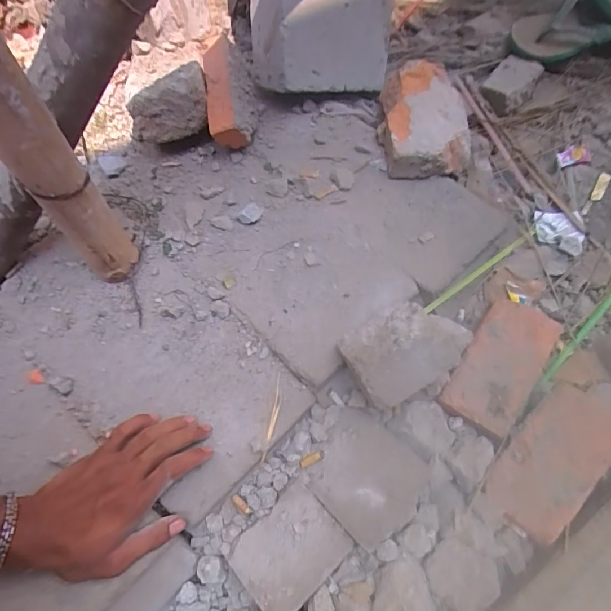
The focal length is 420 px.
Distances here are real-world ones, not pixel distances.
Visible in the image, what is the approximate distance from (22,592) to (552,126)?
887mm

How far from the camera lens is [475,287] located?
55.4cm

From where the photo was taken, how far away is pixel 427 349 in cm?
43.4

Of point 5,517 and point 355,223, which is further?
point 355,223

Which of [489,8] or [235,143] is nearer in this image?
[235,143]

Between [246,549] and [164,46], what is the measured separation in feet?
2.22

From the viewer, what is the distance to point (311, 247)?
1.794 ft

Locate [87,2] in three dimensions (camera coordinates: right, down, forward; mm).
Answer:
(-173, -241, 336)

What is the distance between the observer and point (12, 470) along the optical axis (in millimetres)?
418

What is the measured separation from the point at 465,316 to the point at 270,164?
34.7cm

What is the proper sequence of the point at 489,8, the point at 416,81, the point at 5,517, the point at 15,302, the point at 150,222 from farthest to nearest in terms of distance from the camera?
1. the point at 489,8
2. the point at 416,81
3. the point at 150,222
4. the point at 15,302
5. the point at 5,517

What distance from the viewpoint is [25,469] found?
0.42 meters

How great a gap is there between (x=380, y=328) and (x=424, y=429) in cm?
12.2

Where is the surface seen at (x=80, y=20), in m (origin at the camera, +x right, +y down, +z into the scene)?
(-0.186, -0.235, 0.349)

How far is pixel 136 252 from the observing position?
0.52 metres

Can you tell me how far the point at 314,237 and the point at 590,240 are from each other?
0.38 metres

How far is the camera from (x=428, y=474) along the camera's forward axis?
17.03 inches

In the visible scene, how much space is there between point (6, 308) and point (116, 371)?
159mm

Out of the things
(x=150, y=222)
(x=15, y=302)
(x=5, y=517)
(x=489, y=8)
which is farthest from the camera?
(x=489, y=8)

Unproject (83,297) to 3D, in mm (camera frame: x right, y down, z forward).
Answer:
(-268, -9, 511)

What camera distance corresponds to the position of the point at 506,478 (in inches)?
17.02

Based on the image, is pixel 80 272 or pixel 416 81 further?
pixel 416 81

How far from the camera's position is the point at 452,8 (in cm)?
77.1
